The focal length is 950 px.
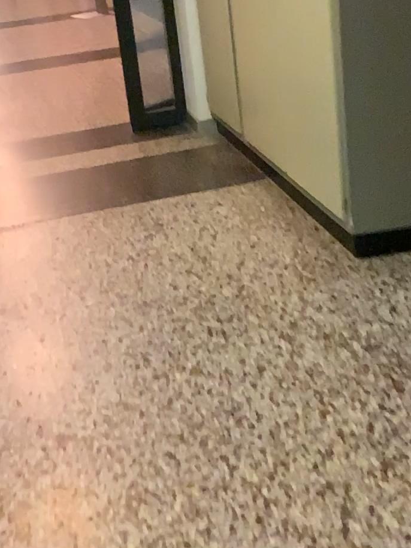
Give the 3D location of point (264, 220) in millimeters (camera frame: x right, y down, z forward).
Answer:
(249, -228, 4009)

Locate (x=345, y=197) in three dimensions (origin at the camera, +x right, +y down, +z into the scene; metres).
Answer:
(0.50, -0.27, 3.39)

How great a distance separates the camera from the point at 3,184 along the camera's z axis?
4741 millimetres

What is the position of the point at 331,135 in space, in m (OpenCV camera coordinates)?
(0.45, -0.49, 3.35)

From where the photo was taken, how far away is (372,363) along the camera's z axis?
2825 mm

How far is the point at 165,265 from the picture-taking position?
3.68 metres

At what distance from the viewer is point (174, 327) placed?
318cm

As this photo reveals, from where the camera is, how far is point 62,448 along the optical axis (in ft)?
8.54

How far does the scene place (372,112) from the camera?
3.27 metres

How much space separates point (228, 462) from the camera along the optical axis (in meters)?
2.46

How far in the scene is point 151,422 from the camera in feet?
8.76

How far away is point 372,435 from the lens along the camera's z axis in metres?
2.49
